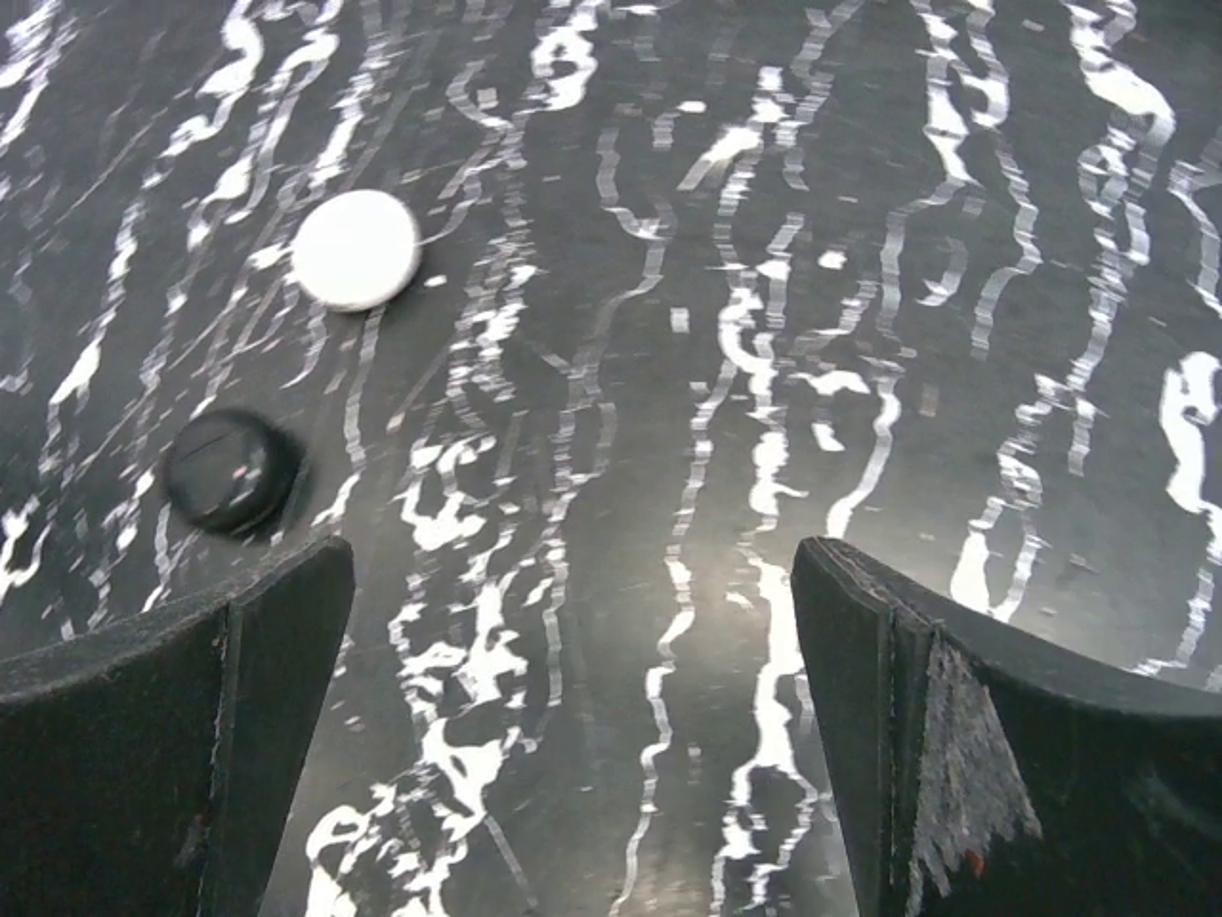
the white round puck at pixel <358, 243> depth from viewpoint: 29.4cm
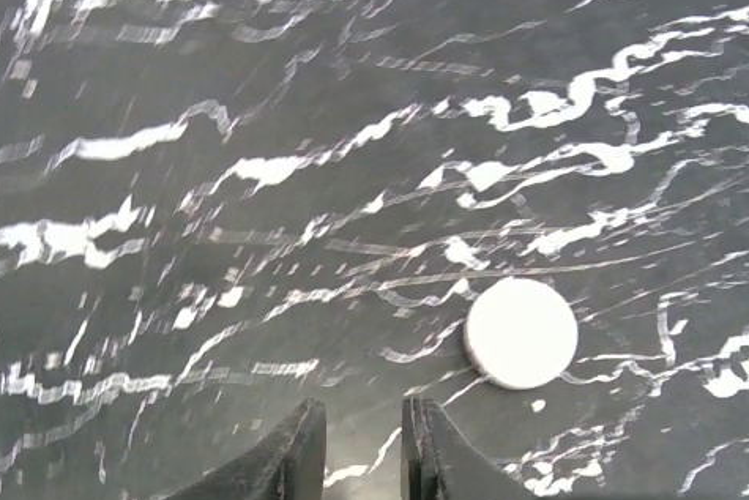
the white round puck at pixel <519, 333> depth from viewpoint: 27.4cm
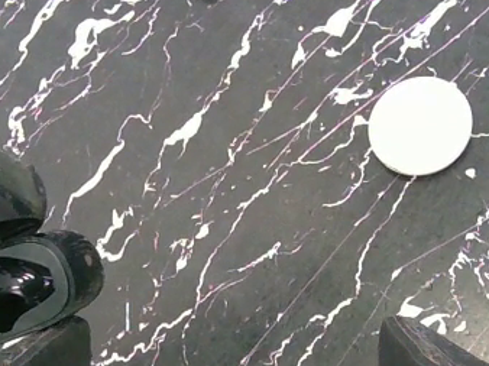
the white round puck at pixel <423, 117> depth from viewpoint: 27.5cm
